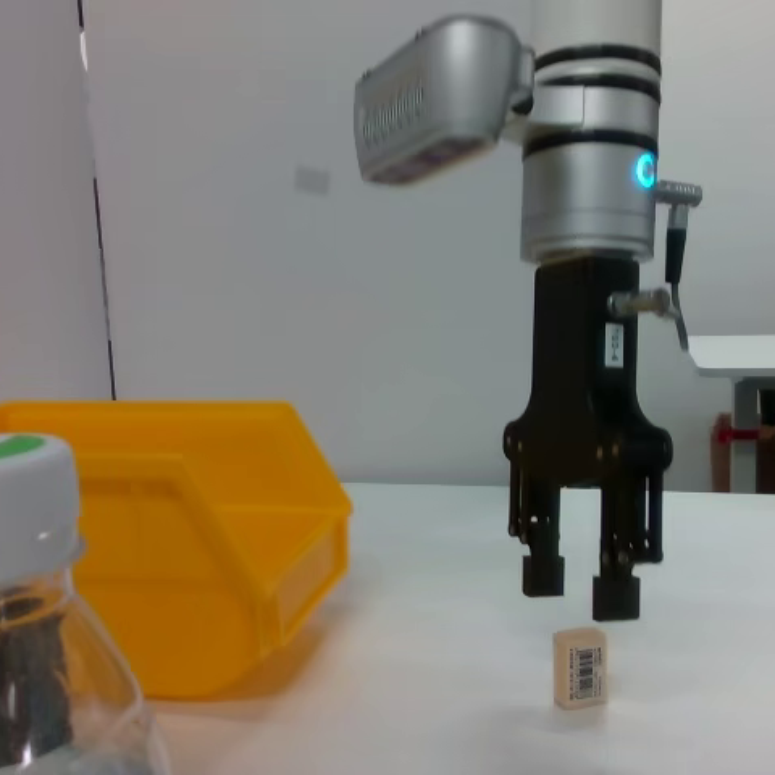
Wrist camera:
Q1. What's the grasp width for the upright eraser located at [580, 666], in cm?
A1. 2.2 cm.

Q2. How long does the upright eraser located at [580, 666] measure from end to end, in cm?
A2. 3.6 cm.

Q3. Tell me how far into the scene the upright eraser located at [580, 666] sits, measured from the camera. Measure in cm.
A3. 42.3 cm.

